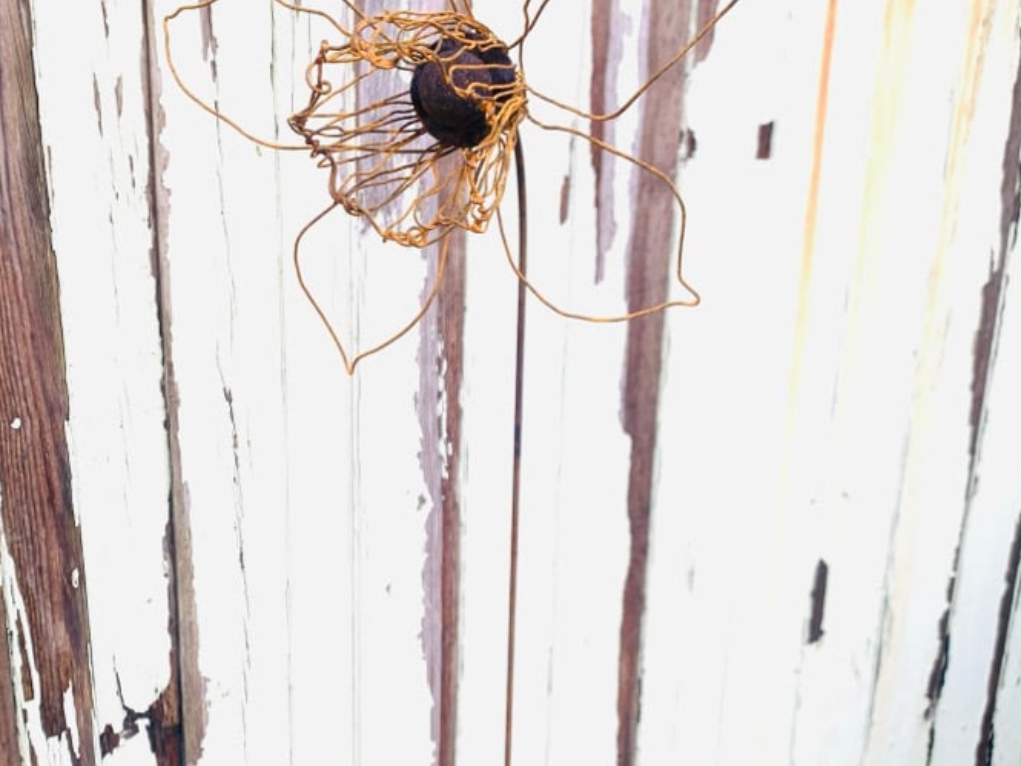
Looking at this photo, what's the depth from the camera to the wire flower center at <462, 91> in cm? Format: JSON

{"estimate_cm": 82.3}

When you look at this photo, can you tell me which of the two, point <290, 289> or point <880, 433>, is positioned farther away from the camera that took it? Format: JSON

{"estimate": "point <880, 433>"}

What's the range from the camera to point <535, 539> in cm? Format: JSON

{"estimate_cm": 110.0}

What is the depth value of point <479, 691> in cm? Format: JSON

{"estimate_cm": 112.1}

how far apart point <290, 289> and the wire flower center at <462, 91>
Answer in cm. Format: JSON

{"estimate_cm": 20.6}

